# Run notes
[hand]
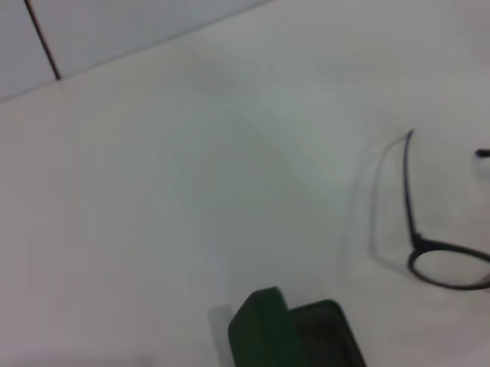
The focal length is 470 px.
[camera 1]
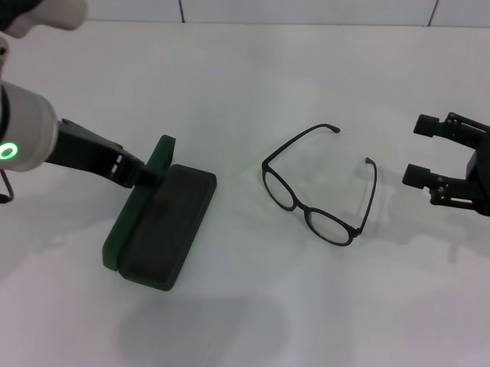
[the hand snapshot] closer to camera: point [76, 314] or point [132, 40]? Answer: Point [76, 314], I think.
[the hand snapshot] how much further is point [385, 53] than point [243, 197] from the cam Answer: by 96 mm
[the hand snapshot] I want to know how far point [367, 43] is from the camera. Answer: The depth is 560 mm.
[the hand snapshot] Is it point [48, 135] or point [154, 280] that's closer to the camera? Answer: Point [154, 280] is closest.
